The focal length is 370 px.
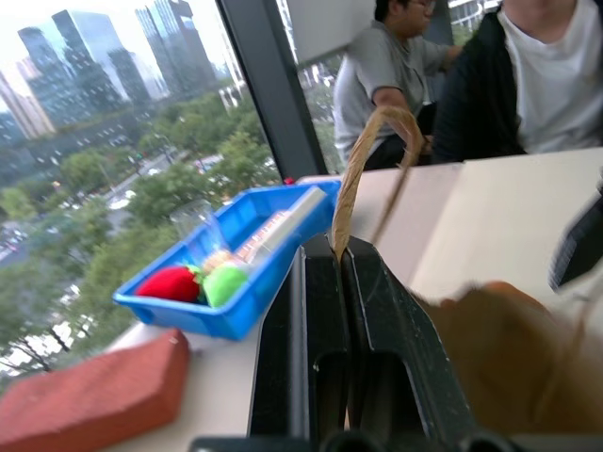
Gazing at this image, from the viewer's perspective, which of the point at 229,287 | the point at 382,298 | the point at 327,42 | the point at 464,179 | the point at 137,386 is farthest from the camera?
the point at 327,42

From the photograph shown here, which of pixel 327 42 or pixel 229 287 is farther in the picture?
pixel 327 42

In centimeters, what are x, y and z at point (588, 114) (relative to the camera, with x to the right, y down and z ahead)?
(62.4, -24.5, 80.9)

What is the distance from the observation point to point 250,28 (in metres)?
1.19

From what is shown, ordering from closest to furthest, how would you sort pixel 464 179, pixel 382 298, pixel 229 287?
pixel 382 298, pixel 229 287, pixel 464 179

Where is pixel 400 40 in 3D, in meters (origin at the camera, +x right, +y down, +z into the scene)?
(0.299, -0.560, 1.116)

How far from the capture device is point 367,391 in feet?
0.21

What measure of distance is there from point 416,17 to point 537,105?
468 mm

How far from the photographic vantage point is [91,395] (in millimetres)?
392

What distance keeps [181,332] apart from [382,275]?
0.42 metres

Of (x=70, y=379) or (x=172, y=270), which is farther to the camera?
(x=172, y=270)

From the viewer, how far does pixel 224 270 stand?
48.8 cm

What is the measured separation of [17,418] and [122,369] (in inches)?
4.26

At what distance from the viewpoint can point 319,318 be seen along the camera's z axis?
0.210 ft

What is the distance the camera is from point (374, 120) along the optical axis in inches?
4.44

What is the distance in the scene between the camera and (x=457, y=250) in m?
0.48

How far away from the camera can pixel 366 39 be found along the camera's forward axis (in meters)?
1.06

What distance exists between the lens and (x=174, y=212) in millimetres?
564

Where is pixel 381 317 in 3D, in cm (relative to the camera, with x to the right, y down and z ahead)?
(1.4, 1.6, 6.4)

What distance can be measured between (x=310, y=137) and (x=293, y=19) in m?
0.37

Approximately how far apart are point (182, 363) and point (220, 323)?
0.06m

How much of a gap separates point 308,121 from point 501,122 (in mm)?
617

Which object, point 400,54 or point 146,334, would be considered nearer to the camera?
point 146,334
